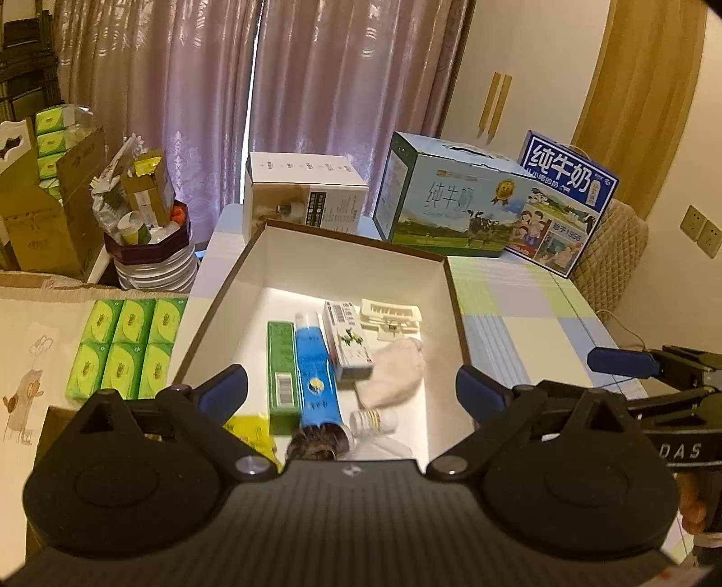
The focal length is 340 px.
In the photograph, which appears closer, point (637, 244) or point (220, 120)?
point (637, 244)

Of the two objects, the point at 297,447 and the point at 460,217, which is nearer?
the point at 297,447

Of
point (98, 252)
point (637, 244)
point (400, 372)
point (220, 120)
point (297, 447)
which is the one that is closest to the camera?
point (297, 447)

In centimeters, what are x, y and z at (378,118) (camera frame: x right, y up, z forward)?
(10.6, 69.8, 128.3)

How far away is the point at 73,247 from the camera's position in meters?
0.692

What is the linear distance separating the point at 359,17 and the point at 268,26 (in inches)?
13.93

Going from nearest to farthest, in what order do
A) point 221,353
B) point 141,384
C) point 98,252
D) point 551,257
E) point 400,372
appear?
1. point 221,353
2. point 400,372
3. point 141,384
4. point 551,257
5. point 98,252

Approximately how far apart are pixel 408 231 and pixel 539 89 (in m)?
0.608

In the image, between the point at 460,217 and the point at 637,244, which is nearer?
the point at 460,217

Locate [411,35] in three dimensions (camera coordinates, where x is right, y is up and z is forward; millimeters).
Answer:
(231, 993, 1048)

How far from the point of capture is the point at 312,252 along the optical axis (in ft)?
1.394

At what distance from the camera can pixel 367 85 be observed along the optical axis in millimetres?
1197

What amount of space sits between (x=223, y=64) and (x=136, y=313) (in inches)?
40.96

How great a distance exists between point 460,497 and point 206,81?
147.9 centimetres

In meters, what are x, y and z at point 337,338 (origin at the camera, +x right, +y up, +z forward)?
(-0.017, -0.059, 0.373)

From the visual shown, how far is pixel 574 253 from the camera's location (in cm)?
63.4

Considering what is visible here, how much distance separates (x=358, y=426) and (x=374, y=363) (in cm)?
7.6

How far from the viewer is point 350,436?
317 millimetres

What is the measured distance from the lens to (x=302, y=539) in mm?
41

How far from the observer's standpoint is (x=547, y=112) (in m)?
0.679

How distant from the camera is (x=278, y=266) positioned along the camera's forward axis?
44.3cm

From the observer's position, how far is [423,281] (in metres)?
0.437

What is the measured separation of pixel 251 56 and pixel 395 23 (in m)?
0.573
